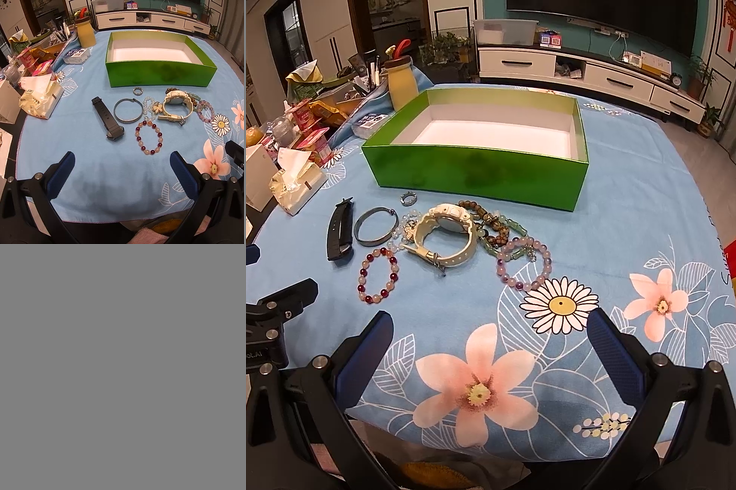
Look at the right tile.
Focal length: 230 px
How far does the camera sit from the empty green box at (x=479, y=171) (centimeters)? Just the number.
25
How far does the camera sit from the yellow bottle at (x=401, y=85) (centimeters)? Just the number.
41
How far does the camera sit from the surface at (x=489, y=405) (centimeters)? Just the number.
16
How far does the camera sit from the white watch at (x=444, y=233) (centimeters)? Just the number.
26
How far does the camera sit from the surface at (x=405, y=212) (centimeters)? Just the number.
28
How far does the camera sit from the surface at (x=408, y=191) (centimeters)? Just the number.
29
